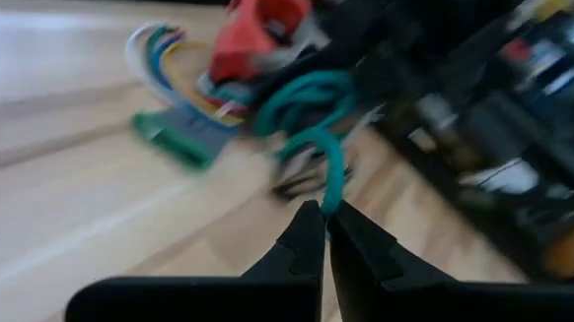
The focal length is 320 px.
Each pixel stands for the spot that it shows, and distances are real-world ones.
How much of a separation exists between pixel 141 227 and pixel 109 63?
0.633 ft

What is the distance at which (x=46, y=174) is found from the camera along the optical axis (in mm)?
225

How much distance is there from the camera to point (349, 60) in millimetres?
193

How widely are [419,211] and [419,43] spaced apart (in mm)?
345

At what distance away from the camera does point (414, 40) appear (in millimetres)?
179

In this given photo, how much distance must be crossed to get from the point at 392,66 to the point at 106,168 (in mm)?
224

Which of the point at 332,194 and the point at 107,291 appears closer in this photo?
the point at 107,291

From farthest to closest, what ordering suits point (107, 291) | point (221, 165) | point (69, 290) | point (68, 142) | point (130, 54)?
1. point (130, 54)
2. point (221, 165)
3. point (68, 142)
4. point (69, 290)
5. point (107, 291)

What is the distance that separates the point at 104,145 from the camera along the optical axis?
0.868 feet

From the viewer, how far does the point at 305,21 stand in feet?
1.28

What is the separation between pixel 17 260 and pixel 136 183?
91mm

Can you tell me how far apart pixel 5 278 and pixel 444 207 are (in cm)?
54.2

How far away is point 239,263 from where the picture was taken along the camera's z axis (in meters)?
0.26

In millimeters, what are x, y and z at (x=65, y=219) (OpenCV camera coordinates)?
(-149, 39, 213)

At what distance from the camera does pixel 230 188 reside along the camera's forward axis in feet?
1.01

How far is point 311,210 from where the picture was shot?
3.73 inches

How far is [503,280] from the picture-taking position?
1.550 ft

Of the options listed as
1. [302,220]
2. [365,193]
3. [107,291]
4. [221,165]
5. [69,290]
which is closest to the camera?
[107,291]

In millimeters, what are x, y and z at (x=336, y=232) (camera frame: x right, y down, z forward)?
(13, 19, 84)

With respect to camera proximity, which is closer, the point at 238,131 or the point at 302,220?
the point at 302,220

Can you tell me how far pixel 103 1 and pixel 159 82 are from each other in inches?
6.02

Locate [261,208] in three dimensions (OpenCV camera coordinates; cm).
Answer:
(-2.5, 4.6, 31.2)

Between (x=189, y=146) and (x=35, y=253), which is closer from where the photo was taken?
(x=35, y=253)
